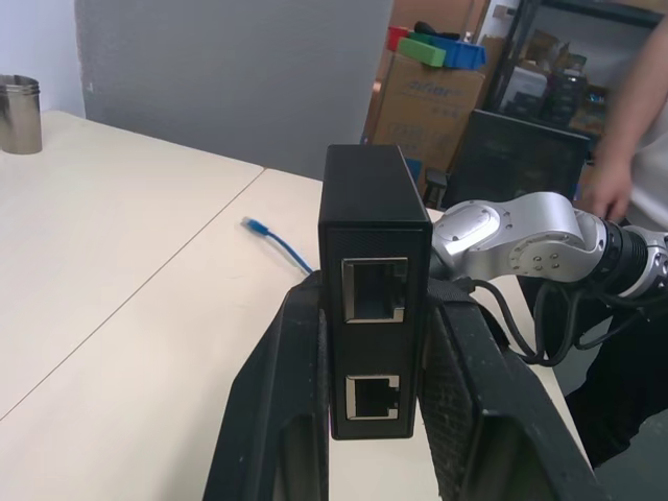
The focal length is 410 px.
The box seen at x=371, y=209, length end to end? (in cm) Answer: approx. 7.3cm
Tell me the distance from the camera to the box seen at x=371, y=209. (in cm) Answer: approx. 7.8cm
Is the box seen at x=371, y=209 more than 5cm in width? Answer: no
